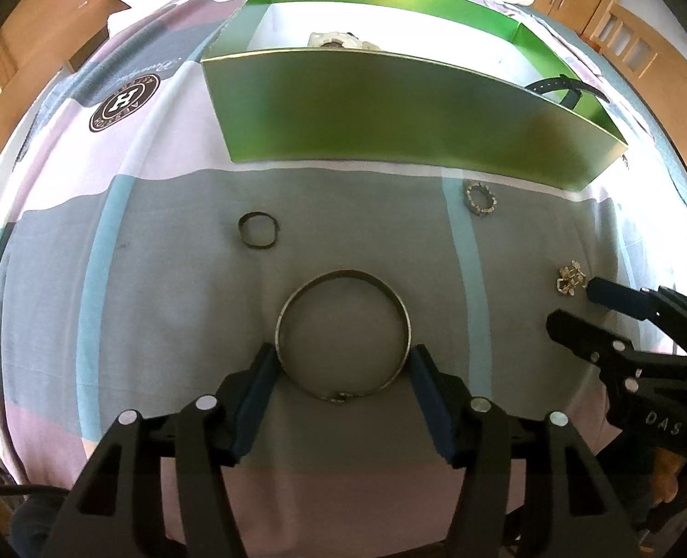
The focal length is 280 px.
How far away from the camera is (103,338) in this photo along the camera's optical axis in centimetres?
10.7

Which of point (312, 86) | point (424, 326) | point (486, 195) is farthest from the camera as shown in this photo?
point (486, 195)

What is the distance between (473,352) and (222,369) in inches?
4.67

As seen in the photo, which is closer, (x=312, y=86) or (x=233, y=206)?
(x=312, y=86)

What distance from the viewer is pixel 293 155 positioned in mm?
144

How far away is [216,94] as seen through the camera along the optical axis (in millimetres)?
96

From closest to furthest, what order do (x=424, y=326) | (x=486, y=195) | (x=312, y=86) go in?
(x=312, y=86), (x=424, y=326), (x=486, y=195)

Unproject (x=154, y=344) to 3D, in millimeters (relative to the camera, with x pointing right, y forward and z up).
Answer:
(-90, 111, -32)

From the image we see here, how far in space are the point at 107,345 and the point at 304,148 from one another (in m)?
0.151

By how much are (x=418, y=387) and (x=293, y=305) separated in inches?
2.54

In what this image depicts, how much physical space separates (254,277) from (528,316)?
0.148 meters

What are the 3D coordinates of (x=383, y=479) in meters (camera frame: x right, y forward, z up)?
(0.018, 0.103, -0.091)

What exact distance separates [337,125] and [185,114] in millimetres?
122

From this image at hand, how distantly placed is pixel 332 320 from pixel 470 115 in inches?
4.83

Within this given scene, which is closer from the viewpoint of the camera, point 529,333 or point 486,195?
point 529,333

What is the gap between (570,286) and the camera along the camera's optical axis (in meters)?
0.141

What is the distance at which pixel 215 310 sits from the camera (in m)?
0.120

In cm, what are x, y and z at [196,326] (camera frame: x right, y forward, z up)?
(-6.8, 11.7, -2.2)

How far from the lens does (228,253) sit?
129 mm

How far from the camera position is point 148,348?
4.33 inches

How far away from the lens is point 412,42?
0.213 metres

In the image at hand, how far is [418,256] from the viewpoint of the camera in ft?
0.454

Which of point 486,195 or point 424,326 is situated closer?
point 424,326
